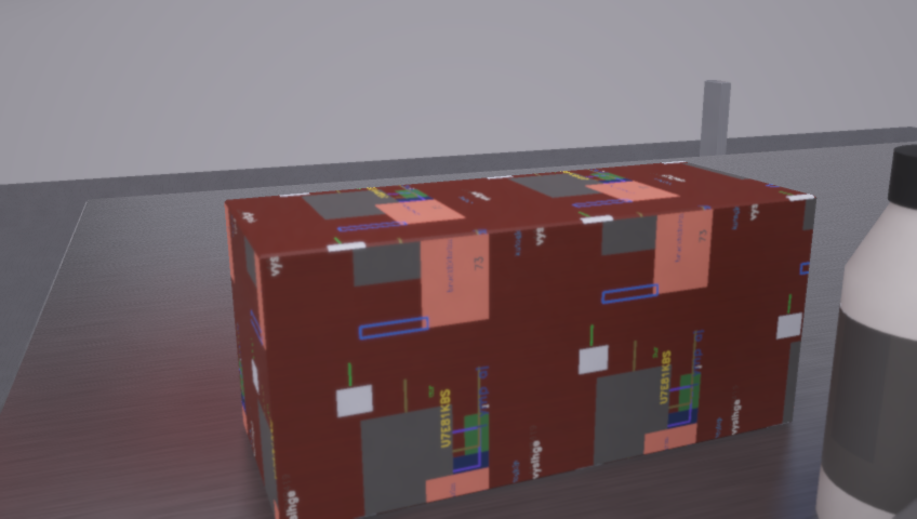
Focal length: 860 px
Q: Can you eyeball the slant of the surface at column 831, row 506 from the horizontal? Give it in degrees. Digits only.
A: 90
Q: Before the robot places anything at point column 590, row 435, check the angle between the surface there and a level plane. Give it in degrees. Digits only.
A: 90
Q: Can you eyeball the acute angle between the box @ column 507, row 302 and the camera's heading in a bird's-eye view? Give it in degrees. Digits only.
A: 69
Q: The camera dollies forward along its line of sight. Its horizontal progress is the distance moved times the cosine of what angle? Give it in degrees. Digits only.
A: 16
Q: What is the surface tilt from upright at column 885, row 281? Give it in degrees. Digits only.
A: 26
